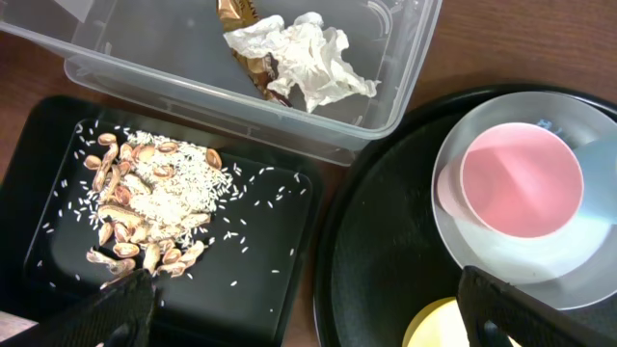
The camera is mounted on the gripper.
> Which way, and how far, should the hand shift sideways to be centered on the cup at 596,154?
right by 26.1 centimeters
> Tell me the sideways distance I'd have to cover to line up with the black rectangular tray at 215,313.
left by 8.4 centimeters
